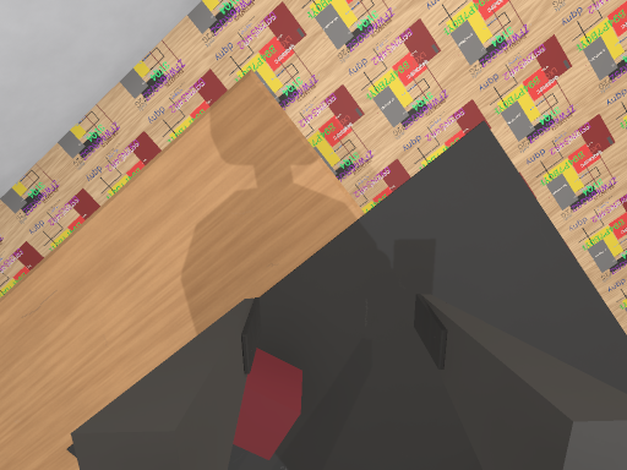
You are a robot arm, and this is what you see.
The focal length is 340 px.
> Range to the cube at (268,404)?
14.2cm
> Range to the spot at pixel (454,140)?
72.9cm
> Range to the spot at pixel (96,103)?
70.6cm
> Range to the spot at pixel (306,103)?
71.0cm
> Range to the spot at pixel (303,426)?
17.9cm
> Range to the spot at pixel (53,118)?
64.6cm
